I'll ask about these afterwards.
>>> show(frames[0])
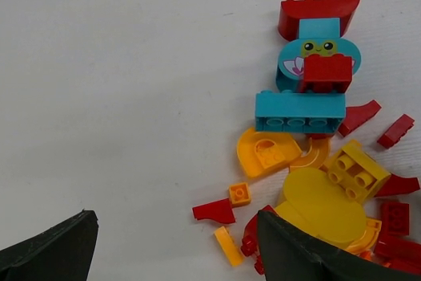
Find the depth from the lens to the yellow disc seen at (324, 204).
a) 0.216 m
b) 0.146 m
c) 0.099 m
a)
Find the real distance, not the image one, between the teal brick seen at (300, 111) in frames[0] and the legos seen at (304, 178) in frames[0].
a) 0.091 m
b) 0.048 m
b)
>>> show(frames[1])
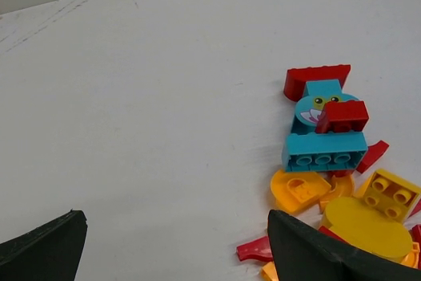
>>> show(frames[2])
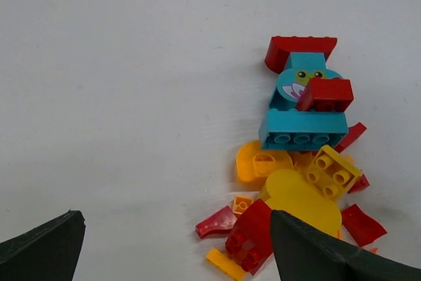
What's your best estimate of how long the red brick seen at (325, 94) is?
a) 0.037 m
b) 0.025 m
a)
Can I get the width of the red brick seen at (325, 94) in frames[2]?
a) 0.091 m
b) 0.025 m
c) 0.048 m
b)
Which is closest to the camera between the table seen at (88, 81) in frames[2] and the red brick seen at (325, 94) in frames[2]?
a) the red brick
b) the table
a)
